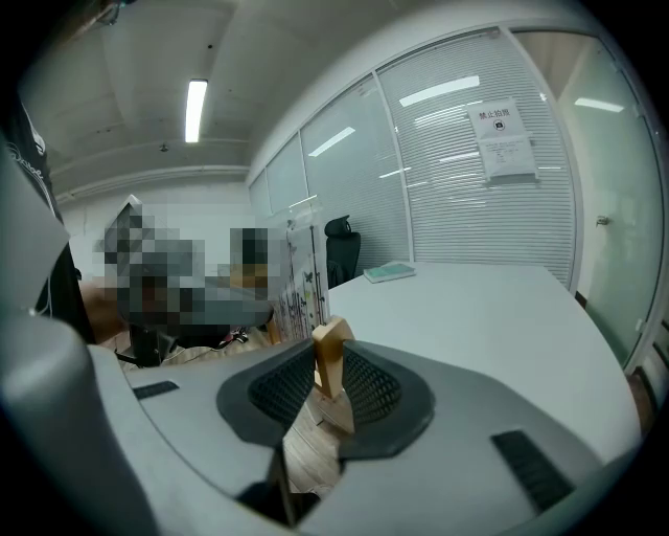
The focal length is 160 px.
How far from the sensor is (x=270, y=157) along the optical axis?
91.50 inches

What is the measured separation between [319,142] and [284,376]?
6.733ft

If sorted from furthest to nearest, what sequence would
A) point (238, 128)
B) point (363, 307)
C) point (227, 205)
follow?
point (227, 205), point (238, 128), point (363, 307)

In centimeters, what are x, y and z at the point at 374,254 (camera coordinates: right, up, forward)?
(37.0, 8.7, 136.4)

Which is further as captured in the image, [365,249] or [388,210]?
[365,249]

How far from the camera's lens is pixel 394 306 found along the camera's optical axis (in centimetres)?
53.0

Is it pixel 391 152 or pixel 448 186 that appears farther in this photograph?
pixel 391 152

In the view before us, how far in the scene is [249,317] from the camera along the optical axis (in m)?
0.140

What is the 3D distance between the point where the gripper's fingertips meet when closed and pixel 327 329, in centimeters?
0.8

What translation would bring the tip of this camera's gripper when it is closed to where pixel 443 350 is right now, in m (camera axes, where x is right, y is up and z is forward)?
(0.253, -0.136, 0.178)

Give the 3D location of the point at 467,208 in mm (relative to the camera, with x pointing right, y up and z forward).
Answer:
(812, 337, 754)

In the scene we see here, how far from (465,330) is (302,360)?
435 millimetres

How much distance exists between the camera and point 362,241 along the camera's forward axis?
4.715 ft

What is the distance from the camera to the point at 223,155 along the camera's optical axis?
2.775 meters

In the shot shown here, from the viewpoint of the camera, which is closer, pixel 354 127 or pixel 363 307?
pixel 363 307

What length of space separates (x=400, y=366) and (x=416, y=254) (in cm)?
115.6

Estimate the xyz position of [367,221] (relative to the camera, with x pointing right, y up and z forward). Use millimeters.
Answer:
(304, 381, 1343)

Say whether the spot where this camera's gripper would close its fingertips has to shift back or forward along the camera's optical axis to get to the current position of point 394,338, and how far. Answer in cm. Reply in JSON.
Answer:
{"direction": "forward", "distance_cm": 26.0}

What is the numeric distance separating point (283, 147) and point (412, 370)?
9.193 feet

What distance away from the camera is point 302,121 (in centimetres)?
158.2

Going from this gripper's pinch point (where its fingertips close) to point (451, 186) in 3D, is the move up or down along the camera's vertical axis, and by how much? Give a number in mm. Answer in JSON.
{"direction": "up", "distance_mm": 538}

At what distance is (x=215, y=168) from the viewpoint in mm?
2626

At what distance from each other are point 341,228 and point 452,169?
3.012ft

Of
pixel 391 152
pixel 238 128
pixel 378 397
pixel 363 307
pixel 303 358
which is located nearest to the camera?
pixel 378 397

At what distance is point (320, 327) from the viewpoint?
111 millimetres

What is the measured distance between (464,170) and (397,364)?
116.9 cm

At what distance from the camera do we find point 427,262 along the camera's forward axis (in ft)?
3.318
